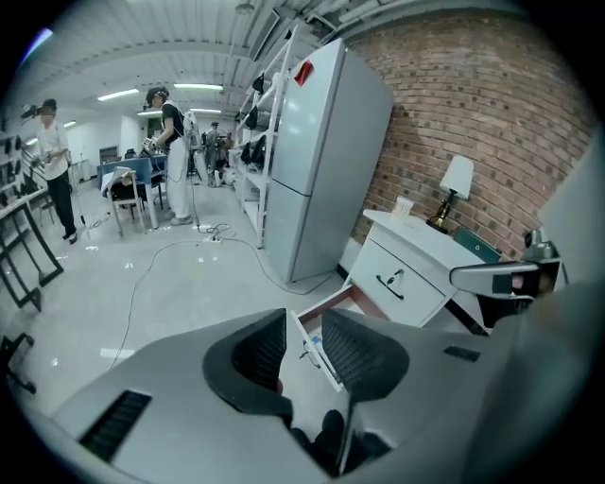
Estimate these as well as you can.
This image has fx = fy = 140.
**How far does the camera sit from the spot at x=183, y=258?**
It's 109.8 cm away.

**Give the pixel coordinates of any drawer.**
x=331, y=298

